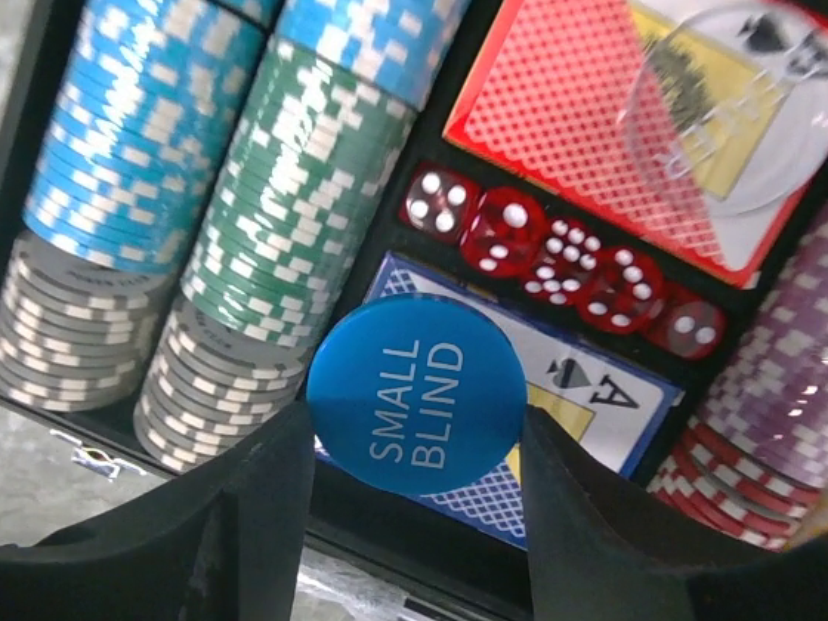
- estimated 3D distance, the small translucent red dice at (504, 235) to the blue button at (417, 395): 5.0 cm
- the small translucent red dice at (504, 235) - width: 2.0 cm
- lens-to-blue button distance: 14.8 cm
